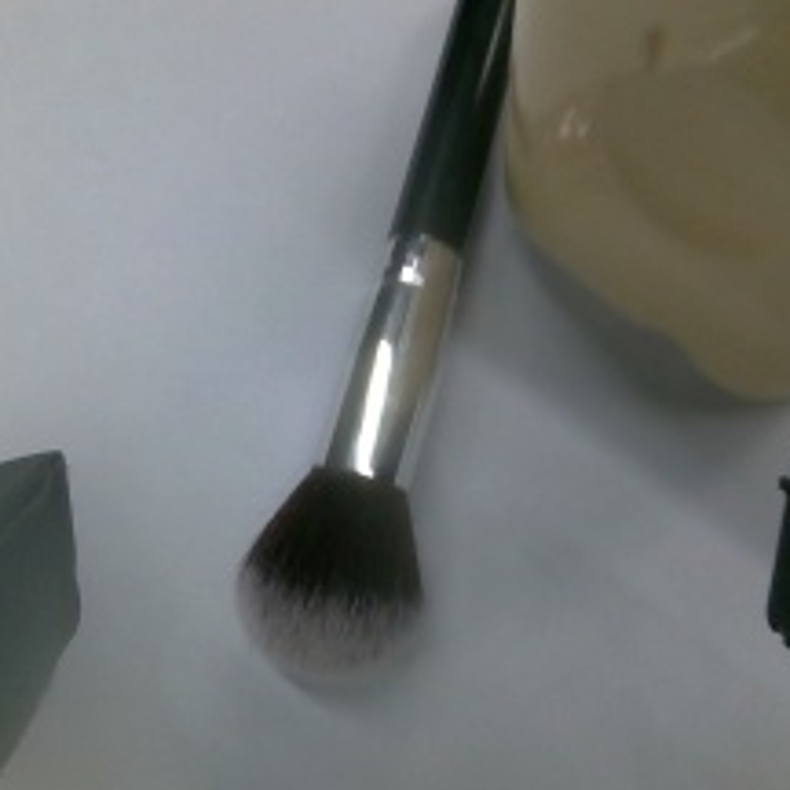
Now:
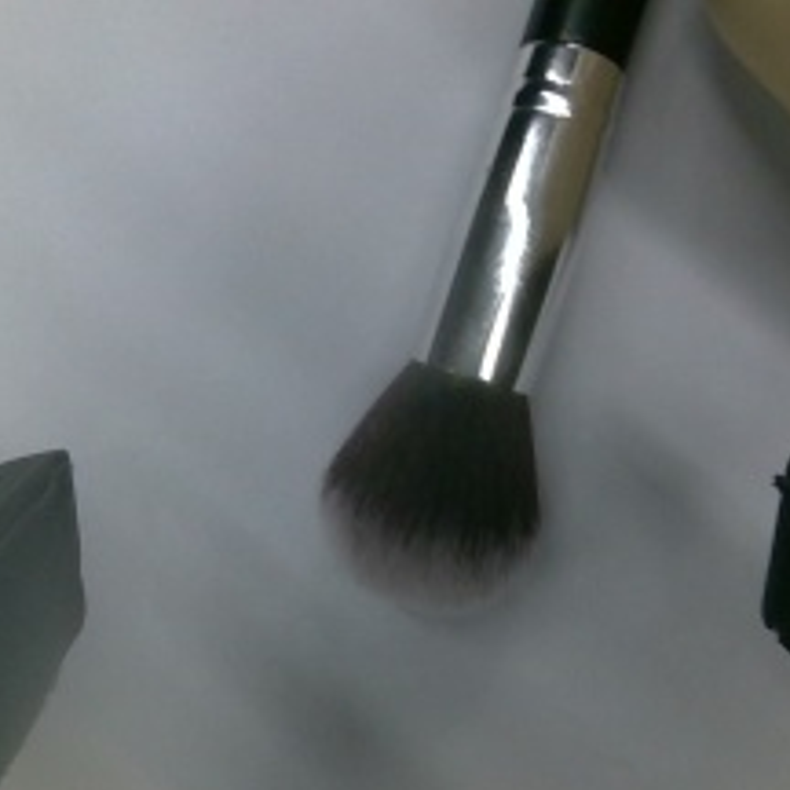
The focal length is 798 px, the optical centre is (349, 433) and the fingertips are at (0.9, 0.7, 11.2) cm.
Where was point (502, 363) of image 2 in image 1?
[384, 463]
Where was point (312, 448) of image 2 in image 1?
[234, 554]
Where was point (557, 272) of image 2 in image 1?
[422, 397]
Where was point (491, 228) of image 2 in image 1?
[370, 365]
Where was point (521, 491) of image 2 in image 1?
[402, 564]
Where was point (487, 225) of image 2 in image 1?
[366, 362]
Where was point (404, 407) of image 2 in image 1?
[307, 496]
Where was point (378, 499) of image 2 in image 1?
[282, 568]
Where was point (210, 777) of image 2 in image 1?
out of view
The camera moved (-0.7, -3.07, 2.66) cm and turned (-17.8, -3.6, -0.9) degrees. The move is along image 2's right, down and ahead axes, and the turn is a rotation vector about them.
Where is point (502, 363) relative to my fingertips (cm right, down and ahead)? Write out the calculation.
In image 1: (384, 463)
Lens distortion: small
Corrected for the turn = (384, 463) rotated by (17.8, 3.6, 0.9) degrees = (439, 210)
Parallax in y = 210 - 363 = -153 px
Pixels from centre = 210 - 433 = -223 px
Depth = (focal length × move down - pixels from centre × move ahead) / parallax = (798 × (-3.07) - (-223) × 2.66) / (-153) = (-2449.86 - (-593.18)) / (-153) = -1856.68 / (-153) = 12.1 cm
Right of the camera = (x - centre x) × depth / focal length = (502 - 349) × 12.1 / 798 = 2.3 cm
Down from the camera = (y - centre y) × depth / focal length = (363 - 433) × 12.1 / 798 = -1.1 cm
Offset = (right, down, depth) - fingertips = (2.3, -1.1, 12.1) - (0.9, 0.7, 11.2) = (1.4, -1.8, 0.9) cm
Is that point where the fingertips would close? maybe
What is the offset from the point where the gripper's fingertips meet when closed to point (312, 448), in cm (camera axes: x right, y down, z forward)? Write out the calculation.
In image 1: (234, 554)
Lens distortion: small
Corrected for the turn = (234, 554) rotated by (17.8, 3.6, 0.9) degrees = (285, 303)
Parallax in y = 303 - 448 = -145 px
Pixels from centre = 303 - 433 = -130 px
Depth = (focal length × move down - pixels from centre × move ahead) / parallax = (798 × (-3.07) - (-130) × 2.66) / (-145) = (-2449.86 - (-345.8)) / (-145) = -2104.06 / (-145) = 14.5 cm
Right of the camera = (x - centre x) × depth / focal length = (312 - 349) × 14.5 / 798 = -0.7 cm
Down from the camera = (y - centre y) × depth / focal length = (448 - 433) × 14.5 / 798 = 0.3 cm
Offset = (right, down, depth) - fingertips = (-0.7, 0.3, 14.5) - (0.9, 0.7, 11.2) = (-1.6, -0.4, 3.3) cm
Is that point where the fingertips would close? no
